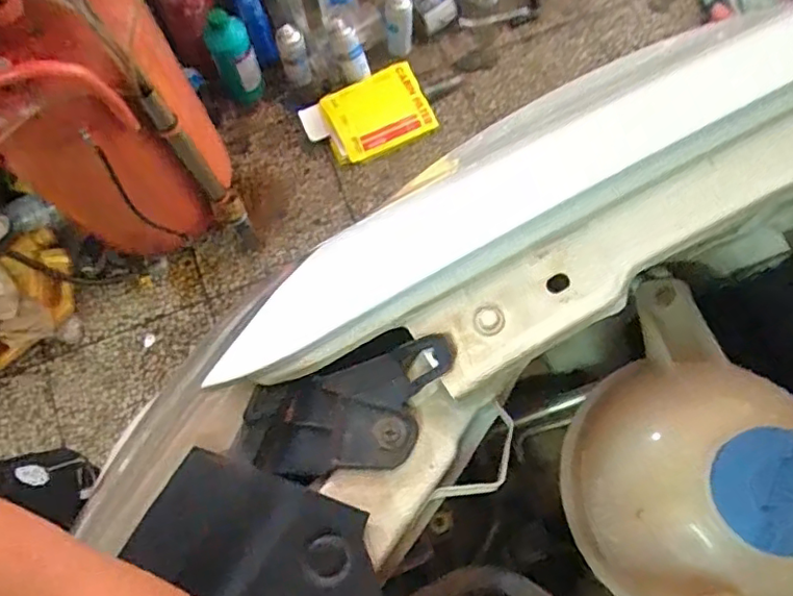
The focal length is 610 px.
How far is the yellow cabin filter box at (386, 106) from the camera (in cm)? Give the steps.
Endpoints: (331, 142), (427, 97)
Actual span ≈ 26.5 cm
Span in pixels = √((427 - 331)² + (142 - 97)²) = 106 px
Distance from the camera = focal length × actual span / span in pixels = 610 × 26.5 / 106 = 152.5 cm
